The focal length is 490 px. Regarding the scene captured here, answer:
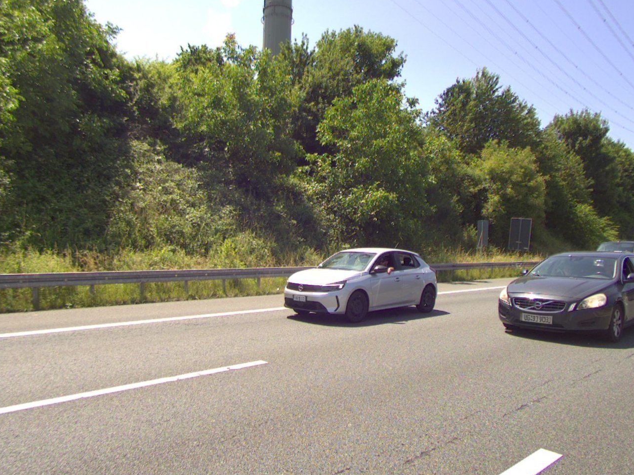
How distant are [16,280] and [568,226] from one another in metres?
49.1

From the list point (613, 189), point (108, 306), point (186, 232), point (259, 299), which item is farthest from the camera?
point (613, 189)

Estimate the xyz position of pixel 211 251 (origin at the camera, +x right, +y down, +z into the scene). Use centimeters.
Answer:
(-371, 49, 1702)

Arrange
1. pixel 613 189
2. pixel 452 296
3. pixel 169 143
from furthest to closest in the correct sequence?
pixel 613 189 > pixel 169 143 > pixel 452 296

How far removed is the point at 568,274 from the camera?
9.27m

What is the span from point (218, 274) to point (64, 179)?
755cm

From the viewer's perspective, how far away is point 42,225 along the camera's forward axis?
48.4 ft

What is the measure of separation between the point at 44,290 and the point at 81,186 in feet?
24.0

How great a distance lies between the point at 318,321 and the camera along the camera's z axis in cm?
952

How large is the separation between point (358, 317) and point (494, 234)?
29649 mm

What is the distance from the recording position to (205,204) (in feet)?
65.4

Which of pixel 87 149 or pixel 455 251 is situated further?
pixel 455 251

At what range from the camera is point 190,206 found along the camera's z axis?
19567 mm

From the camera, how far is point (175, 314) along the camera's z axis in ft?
33.6

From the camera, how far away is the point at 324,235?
23419mm

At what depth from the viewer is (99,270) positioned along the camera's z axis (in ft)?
40.8

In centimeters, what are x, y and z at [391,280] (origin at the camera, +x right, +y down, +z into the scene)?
(154, 87, 1052)

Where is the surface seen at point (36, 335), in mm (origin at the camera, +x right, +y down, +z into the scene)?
(-4490, 1502, 7496)

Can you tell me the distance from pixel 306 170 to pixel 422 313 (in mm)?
20825

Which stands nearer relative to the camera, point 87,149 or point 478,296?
point 478,296

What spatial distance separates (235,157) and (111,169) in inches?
274

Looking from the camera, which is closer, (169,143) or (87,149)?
(87,149)

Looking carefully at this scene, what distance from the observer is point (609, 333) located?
27.5 ft
